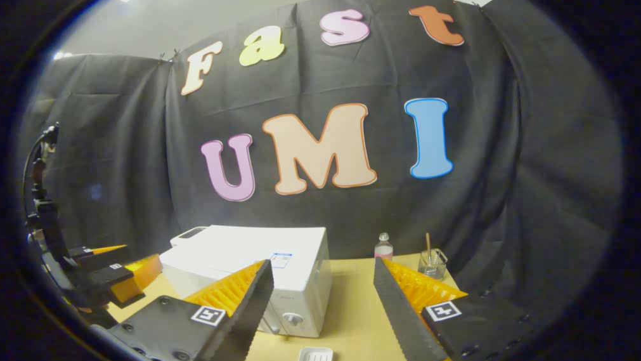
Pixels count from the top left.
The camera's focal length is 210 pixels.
**Question:** How far is point <146, 183> from where the picture was taken in m? Answer in a sentence.
**Answer:** It's about 0.785m away.

**Question:** From this vantage point, how far off is point <277, 128> in m? Answer in a sentence.
**Answer:** I'd estimate 0.689m.

**Question:** Estimate how far from the lens point <227, 130> is. Give it in m. Answer in a sentence.
**Answer:** The depth is 0.757m.

**Question:** If I'm looking through this camera, how far away is point <457, 229> in m? Answer in a sentence.
**Answer:** The depth is 0.640m.

**Question:** Estimate the depth separation of point <416, 120> relative to point <177, 257>. Give it in m. Tell me briefly.
**Answer:** Estimated 0.182m.

**Question:** From this vantage point, how far off is point <388, 40> in m? Tell me briefly.
**Answer:** Roughly 0.543m from the viewpoint.

